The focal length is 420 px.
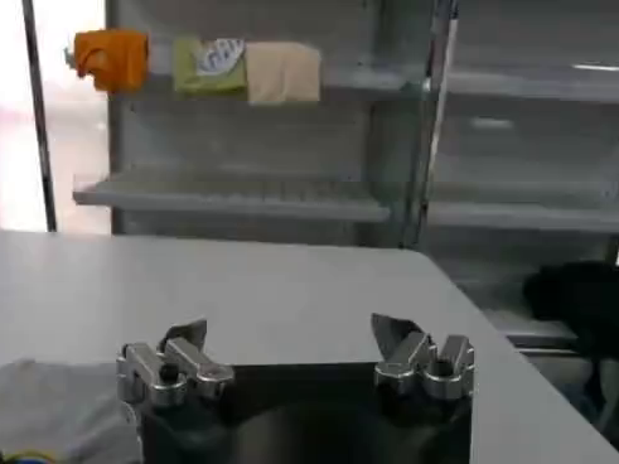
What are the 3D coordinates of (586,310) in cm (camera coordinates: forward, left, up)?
(130.1, -83.4, -23.8)

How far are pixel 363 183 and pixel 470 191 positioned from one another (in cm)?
39.1

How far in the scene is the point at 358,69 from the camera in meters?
1.135

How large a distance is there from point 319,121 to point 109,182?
0.741 metres

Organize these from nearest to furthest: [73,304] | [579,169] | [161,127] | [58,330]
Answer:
[58,330] → [73,304] → [161,127] → [579,169]

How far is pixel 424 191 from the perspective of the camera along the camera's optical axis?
111.0 cm

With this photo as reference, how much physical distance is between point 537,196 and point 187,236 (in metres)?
1.310

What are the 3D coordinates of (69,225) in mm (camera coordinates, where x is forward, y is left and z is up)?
(1770, 1058, 31)

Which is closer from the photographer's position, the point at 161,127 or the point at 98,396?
the point at 98,396

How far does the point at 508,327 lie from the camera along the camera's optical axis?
1381 mm

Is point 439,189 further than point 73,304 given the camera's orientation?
Yes

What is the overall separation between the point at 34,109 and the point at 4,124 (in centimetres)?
92.6

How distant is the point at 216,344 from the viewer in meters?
0.385

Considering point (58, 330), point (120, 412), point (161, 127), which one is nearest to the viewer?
point (120, 412)

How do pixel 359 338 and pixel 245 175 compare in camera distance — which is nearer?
pixel 359 338

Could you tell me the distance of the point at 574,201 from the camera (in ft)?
5.101

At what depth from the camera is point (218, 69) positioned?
3.532ft

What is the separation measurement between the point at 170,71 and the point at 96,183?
419mm

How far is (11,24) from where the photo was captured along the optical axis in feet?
5.122

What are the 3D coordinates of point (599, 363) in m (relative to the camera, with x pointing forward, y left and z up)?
(1.238, -0.831, -0.379)

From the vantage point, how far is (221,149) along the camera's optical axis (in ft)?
4.944

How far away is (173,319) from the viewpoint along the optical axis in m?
0.420

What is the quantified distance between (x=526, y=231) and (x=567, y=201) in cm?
17.8
